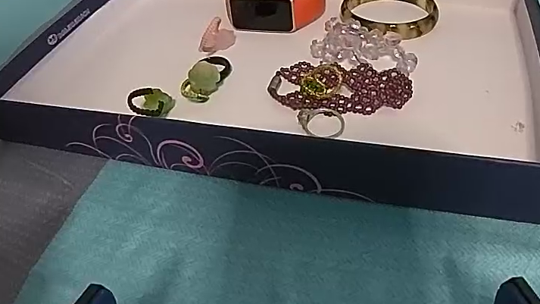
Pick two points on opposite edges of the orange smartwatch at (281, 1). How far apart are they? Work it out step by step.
Real size ≈ 6.2 cm
Edge pixels: (226, 1), (325, 1)
Size in pixels = 325 - 226 = 99 px
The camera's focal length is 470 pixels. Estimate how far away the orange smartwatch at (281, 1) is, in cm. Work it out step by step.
Depth = focal length * real size / size in pixels = 470 * 6.2 / 99 = 29.4 cm
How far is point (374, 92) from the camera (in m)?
0.220
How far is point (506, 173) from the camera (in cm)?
15.0
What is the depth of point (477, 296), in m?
0.146
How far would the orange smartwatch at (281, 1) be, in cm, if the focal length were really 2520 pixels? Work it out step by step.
Depth = focal length * real size / size in pixels = 2520 * 6.2 / 99 = 157.8 cm
